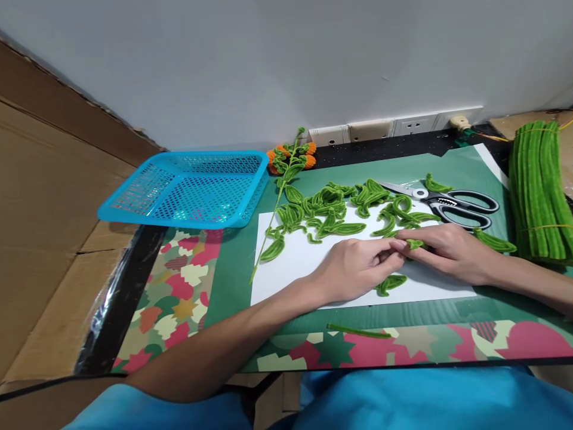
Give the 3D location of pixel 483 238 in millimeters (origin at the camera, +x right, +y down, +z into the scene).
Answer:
(276, 44, 215)

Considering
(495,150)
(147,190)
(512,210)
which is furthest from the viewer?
(147,190)

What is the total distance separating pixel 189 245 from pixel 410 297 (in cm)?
37.4

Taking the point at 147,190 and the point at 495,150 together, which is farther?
the point at 147,190

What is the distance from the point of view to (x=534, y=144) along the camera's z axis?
0.707 feet

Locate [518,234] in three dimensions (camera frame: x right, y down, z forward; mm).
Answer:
(315, 36, 197)

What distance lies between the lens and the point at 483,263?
162mm

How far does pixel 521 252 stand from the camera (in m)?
0.185

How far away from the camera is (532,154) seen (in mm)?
213

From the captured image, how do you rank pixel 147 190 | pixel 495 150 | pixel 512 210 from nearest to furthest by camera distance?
pixel 512 210 < pixel 495 150 < pixel 147 190

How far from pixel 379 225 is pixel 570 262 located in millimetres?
221

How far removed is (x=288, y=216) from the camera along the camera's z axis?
33.4cm

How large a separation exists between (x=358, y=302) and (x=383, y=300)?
0.108 ft

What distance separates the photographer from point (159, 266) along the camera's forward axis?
0.386m

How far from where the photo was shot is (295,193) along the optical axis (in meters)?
0.365

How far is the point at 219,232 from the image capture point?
0.381m

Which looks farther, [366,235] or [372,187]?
[372,187]

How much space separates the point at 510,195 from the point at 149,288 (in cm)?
60.9

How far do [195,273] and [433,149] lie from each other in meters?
0.526

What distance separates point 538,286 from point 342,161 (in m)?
0.371

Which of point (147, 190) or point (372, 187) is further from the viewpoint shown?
point (147, 190)

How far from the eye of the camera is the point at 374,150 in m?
0.375

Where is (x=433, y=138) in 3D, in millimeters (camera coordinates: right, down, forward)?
(310, -218, 346)
